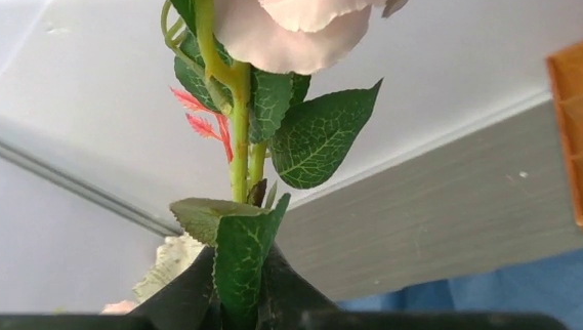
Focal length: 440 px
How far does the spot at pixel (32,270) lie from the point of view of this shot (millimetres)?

approximately 834 millimetres

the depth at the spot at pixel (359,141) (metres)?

approximately 0.804 metres

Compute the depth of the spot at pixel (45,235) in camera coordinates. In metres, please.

approximately 0.878 metres

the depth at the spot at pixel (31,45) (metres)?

approximately 0.679 metres

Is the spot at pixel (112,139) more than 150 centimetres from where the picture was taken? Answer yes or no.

no

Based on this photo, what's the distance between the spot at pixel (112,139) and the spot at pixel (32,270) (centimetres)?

approximately 31.0 centimetres

